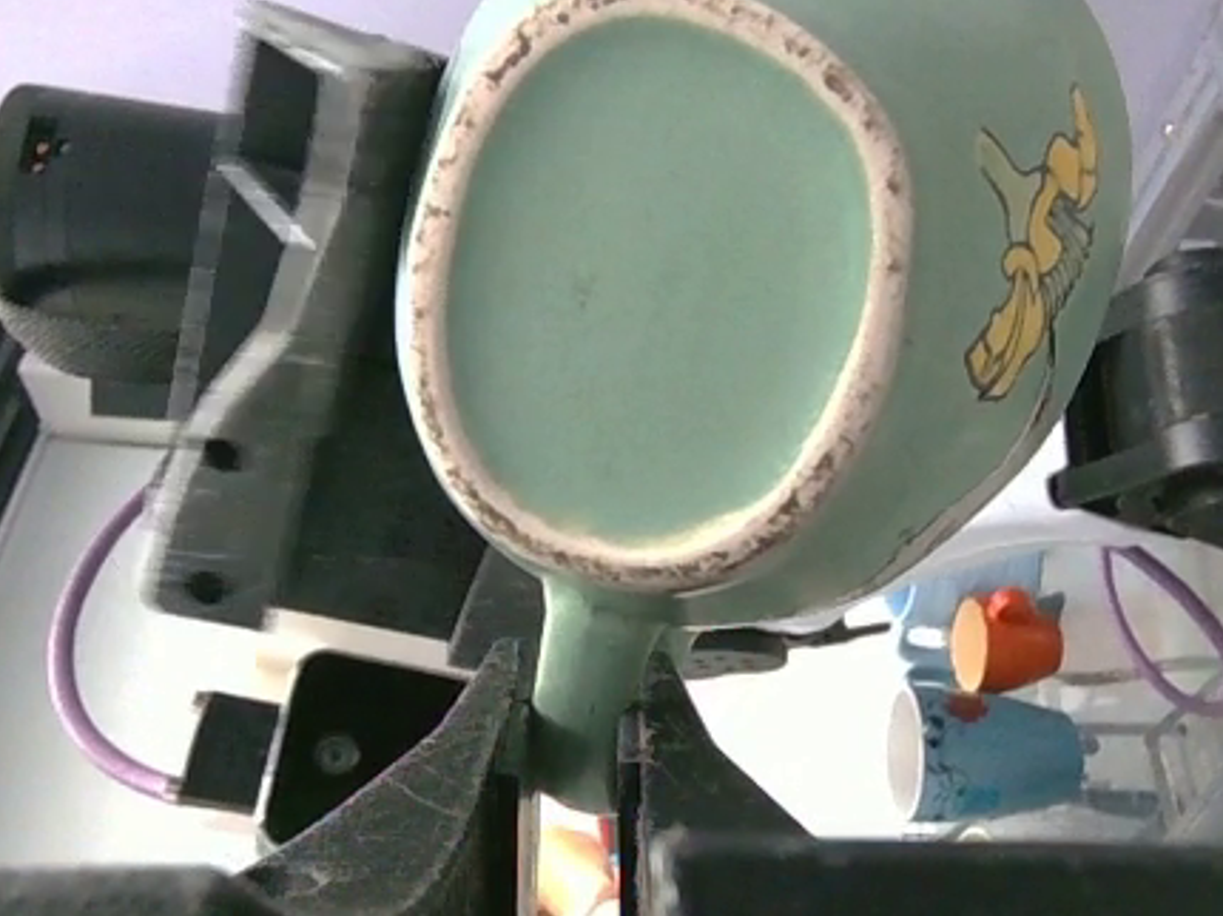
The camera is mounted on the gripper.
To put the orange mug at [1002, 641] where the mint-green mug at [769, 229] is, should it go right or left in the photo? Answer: Left
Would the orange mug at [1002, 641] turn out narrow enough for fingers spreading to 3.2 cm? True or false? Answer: False
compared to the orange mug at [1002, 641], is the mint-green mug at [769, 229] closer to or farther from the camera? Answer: Closer
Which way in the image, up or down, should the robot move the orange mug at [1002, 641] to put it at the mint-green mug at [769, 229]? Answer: Up
